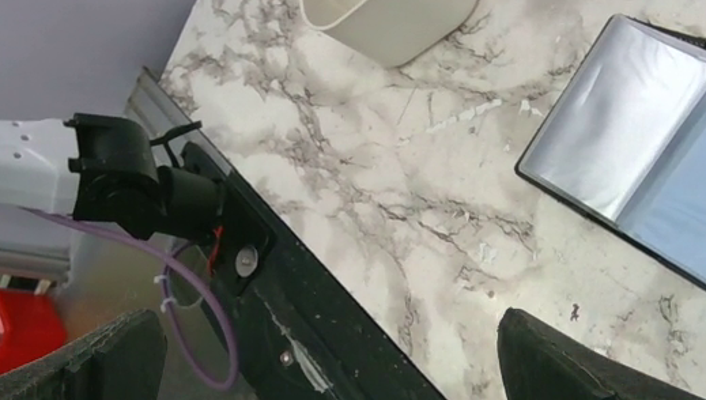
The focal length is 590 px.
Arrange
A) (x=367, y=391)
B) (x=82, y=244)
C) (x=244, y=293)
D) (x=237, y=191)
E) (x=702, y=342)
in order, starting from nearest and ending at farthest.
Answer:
1. (x=702, y=342)
2. (x=367, y=391)
3. (x=244, y=293)
4. (x=237, y=191)
5. (x=82, y=244)

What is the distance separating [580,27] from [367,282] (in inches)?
8.46

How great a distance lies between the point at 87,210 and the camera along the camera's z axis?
1.537ft

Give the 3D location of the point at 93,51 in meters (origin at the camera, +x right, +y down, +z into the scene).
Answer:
(-0.315, -0.180, 0.726)

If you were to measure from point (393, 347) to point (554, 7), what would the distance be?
241mm

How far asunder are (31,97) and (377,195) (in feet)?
1.638

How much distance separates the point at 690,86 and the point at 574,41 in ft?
0.269

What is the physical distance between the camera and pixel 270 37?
58.6 cm

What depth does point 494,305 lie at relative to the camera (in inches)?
13.89

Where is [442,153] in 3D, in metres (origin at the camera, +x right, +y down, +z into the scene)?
(0.061, -0.031, 0.408)

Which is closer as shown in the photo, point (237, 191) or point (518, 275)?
point (518, 275)

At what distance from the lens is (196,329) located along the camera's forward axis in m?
0.558

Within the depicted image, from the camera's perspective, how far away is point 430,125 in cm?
42.1

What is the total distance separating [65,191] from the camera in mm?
449

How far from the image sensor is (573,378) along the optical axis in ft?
0.318

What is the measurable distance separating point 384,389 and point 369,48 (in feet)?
0.782

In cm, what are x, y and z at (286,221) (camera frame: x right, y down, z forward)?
(-5.7, 1.9, 50.6)

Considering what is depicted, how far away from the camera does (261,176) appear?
54.7 centimetres

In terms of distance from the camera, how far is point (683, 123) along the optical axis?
0.293 metres

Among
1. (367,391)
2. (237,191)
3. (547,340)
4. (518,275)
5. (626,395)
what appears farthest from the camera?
(237,191)

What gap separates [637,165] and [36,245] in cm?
74.4

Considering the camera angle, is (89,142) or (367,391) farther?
(89,142)

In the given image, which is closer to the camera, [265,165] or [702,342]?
[702,342]
